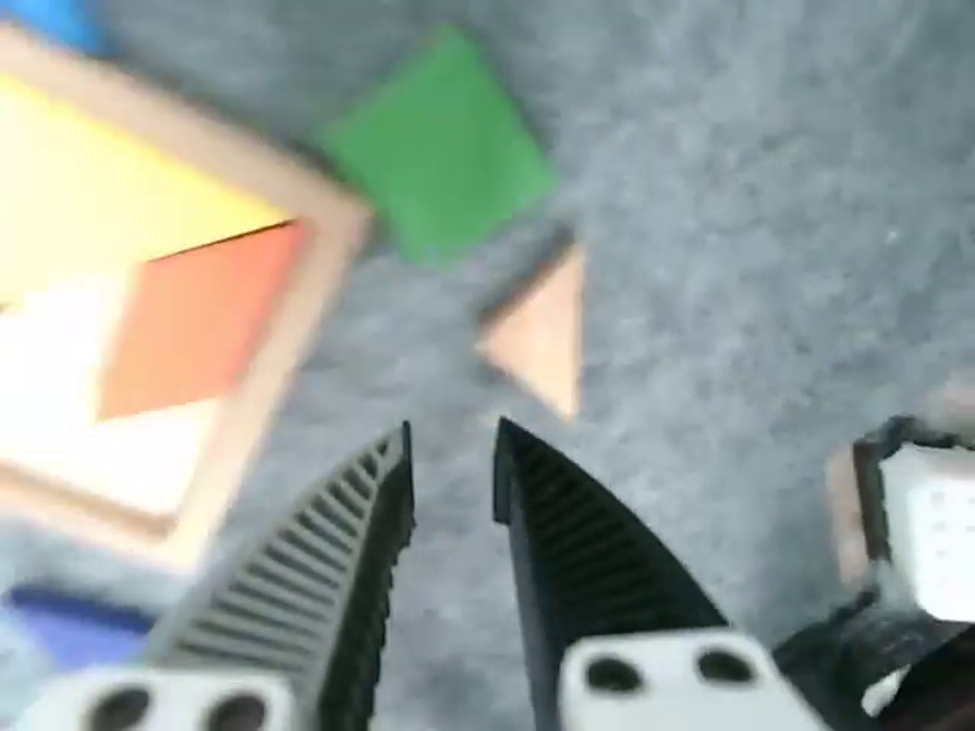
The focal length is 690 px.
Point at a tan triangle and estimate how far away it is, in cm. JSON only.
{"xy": [541, 328], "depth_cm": 15.9}
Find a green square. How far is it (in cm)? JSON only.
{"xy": [439, 145], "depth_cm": 13.9}
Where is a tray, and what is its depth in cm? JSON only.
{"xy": [259, 404], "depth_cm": 17.1}
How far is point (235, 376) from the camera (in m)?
0.17
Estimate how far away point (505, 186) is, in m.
0.14
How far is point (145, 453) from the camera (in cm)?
18.0
